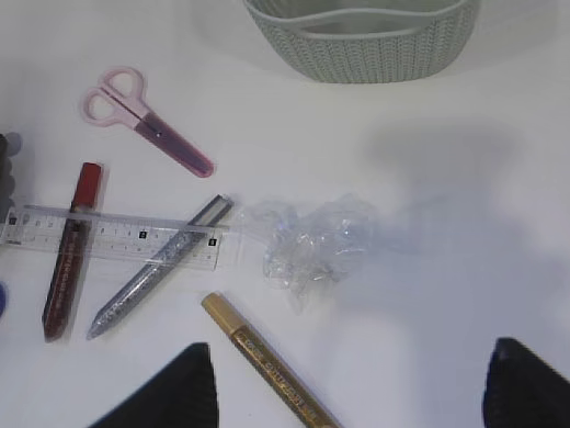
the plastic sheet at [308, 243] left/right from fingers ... 2.3 cm left
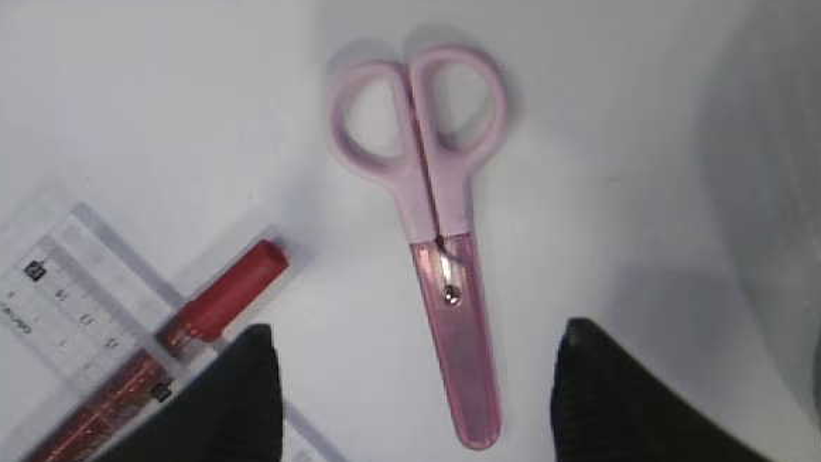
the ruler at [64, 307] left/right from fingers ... 9.9 cm left
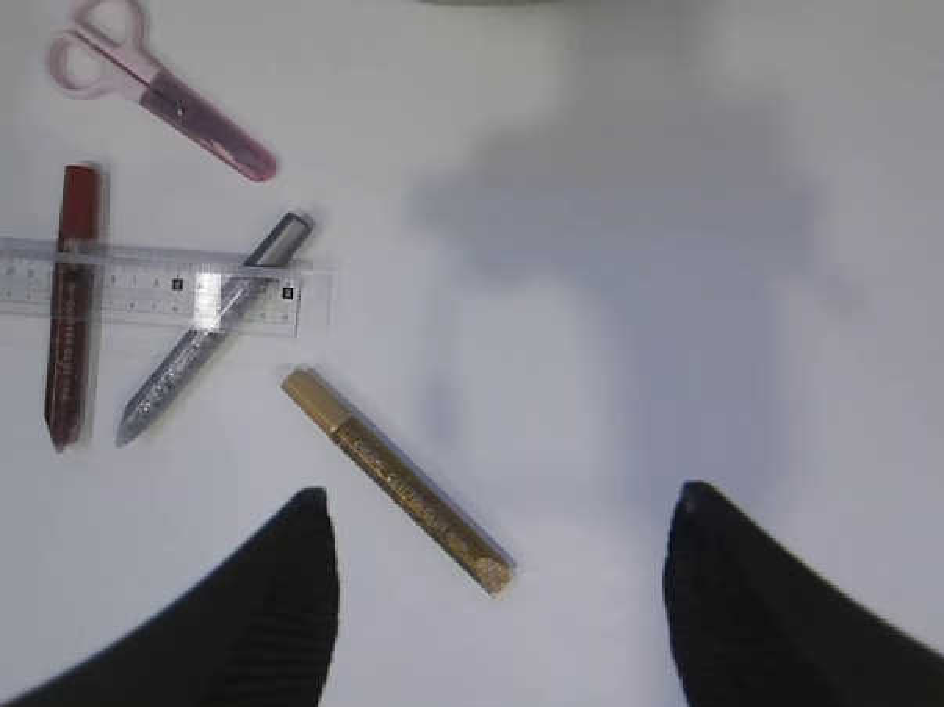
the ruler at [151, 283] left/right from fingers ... 14.8 cm left
